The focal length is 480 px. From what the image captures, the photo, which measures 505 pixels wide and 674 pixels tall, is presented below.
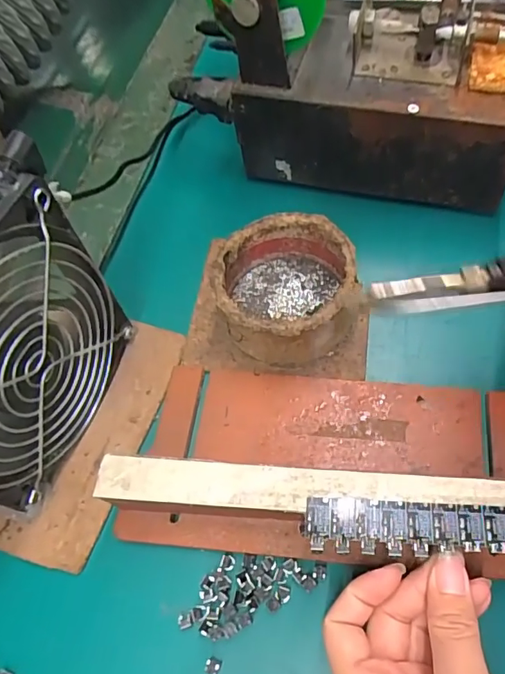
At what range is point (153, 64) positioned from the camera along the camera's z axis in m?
0.451

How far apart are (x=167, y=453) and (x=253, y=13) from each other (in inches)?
9.37

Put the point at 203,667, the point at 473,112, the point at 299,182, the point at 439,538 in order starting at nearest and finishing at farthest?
the point at 439,538
the point at 203,667
the point at 473,112
the point at 299,182

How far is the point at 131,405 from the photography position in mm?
287

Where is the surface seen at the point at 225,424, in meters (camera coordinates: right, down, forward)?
(-0.014, 0.050, 0.268)

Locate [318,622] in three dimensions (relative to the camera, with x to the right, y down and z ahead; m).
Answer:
(0.032, 0.136, 0.213)

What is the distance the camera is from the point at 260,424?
26.5 centimetres

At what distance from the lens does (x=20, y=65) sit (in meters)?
0.411

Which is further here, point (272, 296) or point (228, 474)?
point (272, 296)

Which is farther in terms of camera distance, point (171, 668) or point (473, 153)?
point (473, 153)

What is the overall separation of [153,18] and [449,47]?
2.314 feet

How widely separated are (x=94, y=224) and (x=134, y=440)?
0.171m

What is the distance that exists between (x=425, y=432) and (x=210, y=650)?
0.153 m

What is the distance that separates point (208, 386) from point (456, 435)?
0.469ft

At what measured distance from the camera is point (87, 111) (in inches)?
17.42

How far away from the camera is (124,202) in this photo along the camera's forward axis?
372 millimetres

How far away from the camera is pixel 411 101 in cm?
29.0

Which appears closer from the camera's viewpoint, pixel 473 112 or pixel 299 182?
pixel 473 112

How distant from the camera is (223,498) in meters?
0.214

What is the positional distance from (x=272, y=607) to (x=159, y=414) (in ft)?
0.401

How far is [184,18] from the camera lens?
0.490 meters

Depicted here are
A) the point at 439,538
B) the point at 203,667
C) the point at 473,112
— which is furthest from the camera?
the point at 473,112

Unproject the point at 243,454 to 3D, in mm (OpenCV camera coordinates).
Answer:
(-4, 64, 257)
